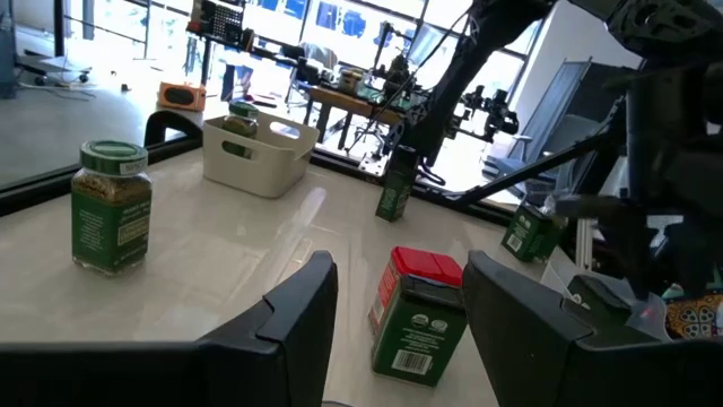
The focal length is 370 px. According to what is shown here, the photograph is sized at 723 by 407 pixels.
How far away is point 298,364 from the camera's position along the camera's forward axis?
6.6 centimetres

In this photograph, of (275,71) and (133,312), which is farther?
(275,71)

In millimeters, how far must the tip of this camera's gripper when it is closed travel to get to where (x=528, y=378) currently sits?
47

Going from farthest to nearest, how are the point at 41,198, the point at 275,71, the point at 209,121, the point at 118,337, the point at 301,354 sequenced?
the point at 275,71 → the point at 209,121 → the point at 41,198 → the point at 118,337 → the point at 301,354

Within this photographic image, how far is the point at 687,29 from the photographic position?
0.304m

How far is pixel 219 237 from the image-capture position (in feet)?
1.562

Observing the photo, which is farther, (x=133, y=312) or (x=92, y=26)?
(x=92, y=26)

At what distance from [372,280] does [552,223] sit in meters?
0.408

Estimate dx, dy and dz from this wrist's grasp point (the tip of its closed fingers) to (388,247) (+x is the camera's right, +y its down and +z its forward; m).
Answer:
(0.027, 0.045, 0.490)

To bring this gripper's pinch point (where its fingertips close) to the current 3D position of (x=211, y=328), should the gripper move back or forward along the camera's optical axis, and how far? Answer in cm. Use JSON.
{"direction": "forward", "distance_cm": 22.4}

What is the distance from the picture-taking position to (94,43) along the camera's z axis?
13.021 feet

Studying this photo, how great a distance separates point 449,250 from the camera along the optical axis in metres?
0.655

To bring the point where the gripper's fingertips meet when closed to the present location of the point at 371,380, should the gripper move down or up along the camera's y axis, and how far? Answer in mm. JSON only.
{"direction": "down", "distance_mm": 138}

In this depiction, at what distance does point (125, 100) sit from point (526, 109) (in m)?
4.206

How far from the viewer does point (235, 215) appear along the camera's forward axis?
547 mm

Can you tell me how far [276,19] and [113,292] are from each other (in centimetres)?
389.7

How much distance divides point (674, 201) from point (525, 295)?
0.330 metres

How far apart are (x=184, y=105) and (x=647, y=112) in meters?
3.782

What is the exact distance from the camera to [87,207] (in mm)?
325

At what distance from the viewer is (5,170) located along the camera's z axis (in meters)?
2.005

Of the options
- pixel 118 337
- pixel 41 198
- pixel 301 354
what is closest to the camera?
pixel 301 354

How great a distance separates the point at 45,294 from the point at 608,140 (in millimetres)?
904

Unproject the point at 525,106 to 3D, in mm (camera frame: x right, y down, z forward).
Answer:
(1732, -1086, 3920)

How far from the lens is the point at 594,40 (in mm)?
3588

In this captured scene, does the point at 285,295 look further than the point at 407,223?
No

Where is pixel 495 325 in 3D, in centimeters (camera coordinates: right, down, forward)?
(3.0, 2.7, 8.3)

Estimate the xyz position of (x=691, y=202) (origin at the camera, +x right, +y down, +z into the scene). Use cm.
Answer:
(27.5, -0.4, 30.4)
